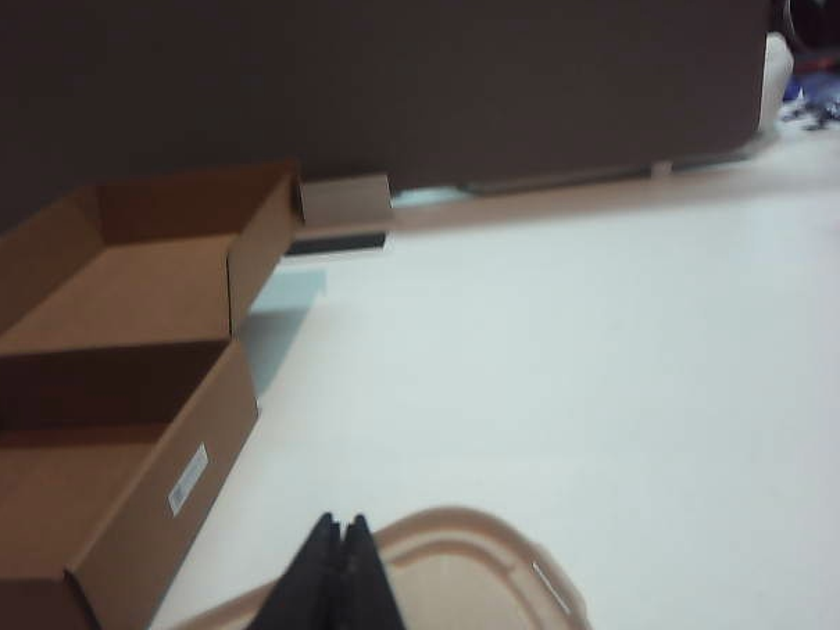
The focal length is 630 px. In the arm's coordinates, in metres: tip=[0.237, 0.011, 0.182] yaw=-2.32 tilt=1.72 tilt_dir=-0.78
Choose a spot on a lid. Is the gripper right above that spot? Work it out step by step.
Lid: pixel (465, 575)
Where the gripper would land: below the picture
Error right in the picture ≈ 0.013 m
Error up in the picture ≈ 0.143 m
Picture right, in the arm's axes = (cos(yaw), sin(yaw)) = (cos(-2.32), sin(-2.32)) = (-0.681, -0.732)
Picture up, in the arm's axes = (-sin(yaw), cos(yaw)) = (0.732, -0.681)
Move = error right × picture right + error up × picture up = 0.013 × (-0.681, -0.732) + 0.143 × (0.732, -0.681) = (0.096, -0.107) m
Goal = tip + move = (0.237, 0.011) + (0.096, -0.107) = (0.333, -0.096) m
Distance to move = √(0.096² + (-0.107)²) = 0.144 m
Lined up (within 0.02 m)? 0.144 ≥ 0.02, so no
